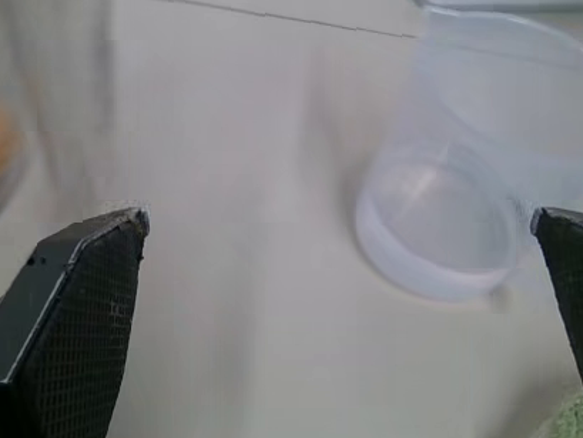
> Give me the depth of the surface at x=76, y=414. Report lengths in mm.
67 mm
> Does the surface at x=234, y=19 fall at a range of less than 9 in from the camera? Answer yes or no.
No
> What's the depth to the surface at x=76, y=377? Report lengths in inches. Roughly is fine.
3 in
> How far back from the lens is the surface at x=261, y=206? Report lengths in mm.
286 mm
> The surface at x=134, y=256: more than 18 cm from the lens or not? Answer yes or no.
No
